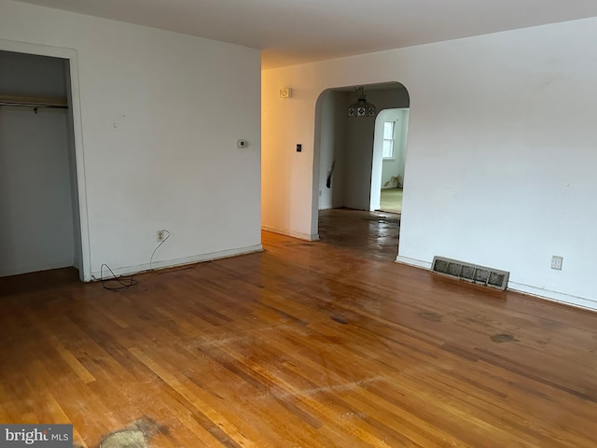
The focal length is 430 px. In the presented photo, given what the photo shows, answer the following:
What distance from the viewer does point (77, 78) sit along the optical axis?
3848mm

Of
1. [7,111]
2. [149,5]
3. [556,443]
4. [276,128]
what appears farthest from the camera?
[276,128]

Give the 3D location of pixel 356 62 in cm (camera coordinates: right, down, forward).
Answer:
(72, -199, 526)

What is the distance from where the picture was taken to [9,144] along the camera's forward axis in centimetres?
417

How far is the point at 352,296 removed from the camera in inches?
154

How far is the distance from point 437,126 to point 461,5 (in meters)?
1.53

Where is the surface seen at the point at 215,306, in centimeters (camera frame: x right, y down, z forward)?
(-70, 70, 360)

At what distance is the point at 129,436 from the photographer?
6.50 feet

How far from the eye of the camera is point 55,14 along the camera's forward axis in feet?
12.0

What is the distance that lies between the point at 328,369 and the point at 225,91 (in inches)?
137

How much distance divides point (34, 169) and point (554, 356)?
16.0ft

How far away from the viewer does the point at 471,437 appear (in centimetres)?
204

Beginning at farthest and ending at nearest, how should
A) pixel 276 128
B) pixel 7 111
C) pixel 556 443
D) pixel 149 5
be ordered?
pixel 276 128, pixel 7 111, pixel 149 5, pixel 556 443

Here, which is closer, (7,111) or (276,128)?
(7,111)

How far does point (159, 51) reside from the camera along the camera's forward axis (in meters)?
4.30

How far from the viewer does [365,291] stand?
4047 millimetres

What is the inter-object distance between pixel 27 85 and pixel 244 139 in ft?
7.45

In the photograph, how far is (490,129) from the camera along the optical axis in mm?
4211

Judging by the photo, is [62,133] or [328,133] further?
[328,133]

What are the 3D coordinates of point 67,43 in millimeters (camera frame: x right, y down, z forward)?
(-2021, -1580, 3740)

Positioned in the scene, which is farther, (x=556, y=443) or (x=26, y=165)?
(x=26, y=165)

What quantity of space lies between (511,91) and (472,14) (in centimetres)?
93

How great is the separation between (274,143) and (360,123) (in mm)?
3087
